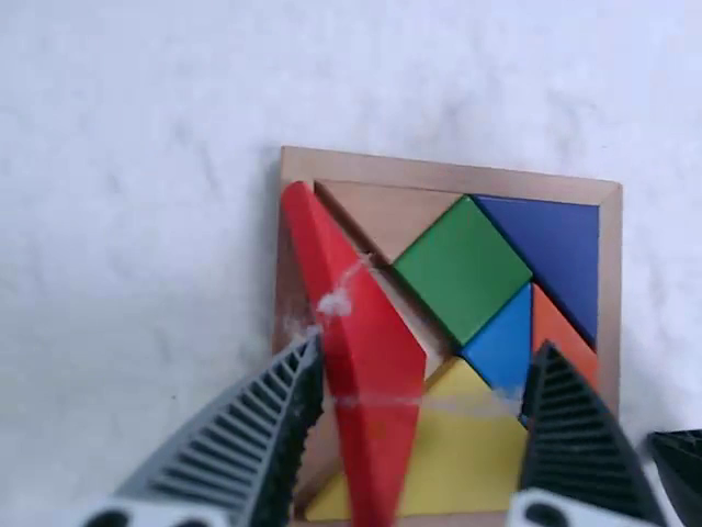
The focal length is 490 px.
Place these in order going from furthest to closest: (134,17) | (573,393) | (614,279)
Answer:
1. (614,279)
2. (134,17)
3. (573,393)

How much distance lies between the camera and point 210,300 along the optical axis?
15.0 cm

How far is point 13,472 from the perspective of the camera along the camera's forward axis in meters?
0.138

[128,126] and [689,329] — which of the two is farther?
[689,329]

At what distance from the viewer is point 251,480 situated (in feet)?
0.275

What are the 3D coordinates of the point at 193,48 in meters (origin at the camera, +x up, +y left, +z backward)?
(0.067, 0.049, -0.154)

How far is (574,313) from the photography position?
0.542ft

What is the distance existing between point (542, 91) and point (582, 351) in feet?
0.298

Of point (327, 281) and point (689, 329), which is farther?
point (689, 329)

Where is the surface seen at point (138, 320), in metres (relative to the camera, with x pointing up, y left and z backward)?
(-0.016, 0.062, -0.146)

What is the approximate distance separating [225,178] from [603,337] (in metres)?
0.136

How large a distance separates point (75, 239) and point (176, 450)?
3.31 inches

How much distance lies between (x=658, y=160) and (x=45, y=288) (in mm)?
208

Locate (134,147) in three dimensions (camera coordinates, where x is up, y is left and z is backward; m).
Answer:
(0.035, 0.065, -0.148)

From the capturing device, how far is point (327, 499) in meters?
0.149

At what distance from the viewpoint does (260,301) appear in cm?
15.1

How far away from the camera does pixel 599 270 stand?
0.171m

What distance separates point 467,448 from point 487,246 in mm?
65

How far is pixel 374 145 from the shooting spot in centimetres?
16.3

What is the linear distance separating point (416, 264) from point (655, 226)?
0.095 meters

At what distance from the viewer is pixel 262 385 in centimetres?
10.4

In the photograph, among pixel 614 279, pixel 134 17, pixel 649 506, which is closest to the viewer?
pixel 649 506

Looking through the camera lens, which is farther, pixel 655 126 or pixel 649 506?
pixel 655 126
